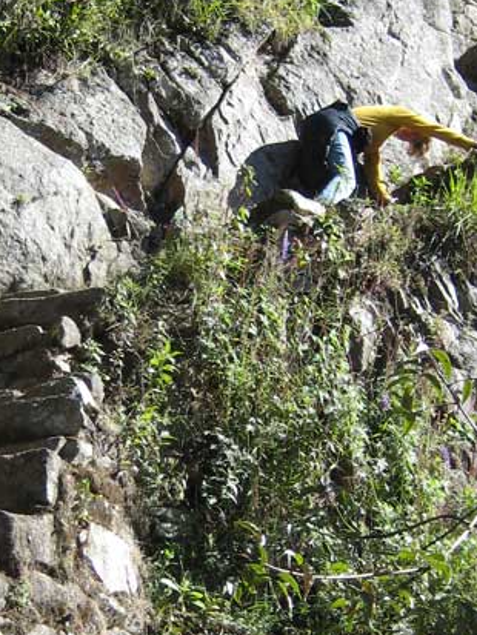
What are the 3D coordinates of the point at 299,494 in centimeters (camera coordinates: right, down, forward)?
(22, 64, 513)

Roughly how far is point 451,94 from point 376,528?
5.33 m

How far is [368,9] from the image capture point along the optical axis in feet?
31.1

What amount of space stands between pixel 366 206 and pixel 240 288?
4.14 ft

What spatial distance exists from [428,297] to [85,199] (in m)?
1.73

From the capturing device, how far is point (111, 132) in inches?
287

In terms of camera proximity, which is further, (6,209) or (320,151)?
(320,151)

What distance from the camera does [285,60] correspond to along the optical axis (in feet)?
28.5

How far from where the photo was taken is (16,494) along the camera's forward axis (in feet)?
14.9

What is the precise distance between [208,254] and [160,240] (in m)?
1.02

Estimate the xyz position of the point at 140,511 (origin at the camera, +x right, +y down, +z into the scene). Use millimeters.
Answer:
(-344, 684, 4954)

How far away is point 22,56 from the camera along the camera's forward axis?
23.8 feet

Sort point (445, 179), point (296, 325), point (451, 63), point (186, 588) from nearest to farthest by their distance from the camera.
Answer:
point (186, 588) → point (296, 325) → point (445, 179) → point (451, 63)

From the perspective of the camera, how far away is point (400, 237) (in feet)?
22.6

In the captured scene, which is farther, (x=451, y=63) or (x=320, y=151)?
(x=451, y=63)

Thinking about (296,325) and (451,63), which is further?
(451,63)

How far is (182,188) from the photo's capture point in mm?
7454

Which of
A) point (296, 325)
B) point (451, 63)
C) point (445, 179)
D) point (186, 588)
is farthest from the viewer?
point (451, 63)

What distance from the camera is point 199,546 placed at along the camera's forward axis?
500 centimetres

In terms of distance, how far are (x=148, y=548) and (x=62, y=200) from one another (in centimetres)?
235

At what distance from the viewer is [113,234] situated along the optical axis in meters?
6.99

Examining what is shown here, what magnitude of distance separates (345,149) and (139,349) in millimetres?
2762

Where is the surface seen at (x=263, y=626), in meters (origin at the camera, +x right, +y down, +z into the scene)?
(0.08, 1.02, 4.63)
